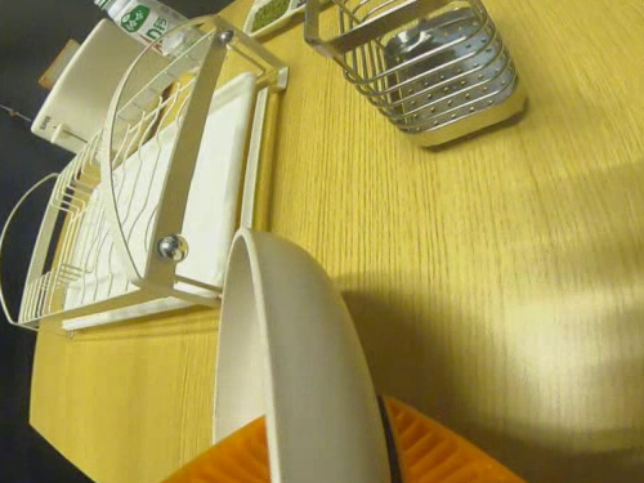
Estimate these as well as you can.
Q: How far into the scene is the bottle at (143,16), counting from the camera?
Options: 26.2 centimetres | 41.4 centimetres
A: 41.4 centimetres
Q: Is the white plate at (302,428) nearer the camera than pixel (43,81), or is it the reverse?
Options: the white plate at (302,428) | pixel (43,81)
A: the white plate at (302,428)
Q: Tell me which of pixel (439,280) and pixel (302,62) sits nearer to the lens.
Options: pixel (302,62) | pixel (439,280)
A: pixel (439,280)
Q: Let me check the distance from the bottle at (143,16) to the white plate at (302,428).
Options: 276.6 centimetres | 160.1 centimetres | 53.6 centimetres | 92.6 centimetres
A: 53.6 centimetres
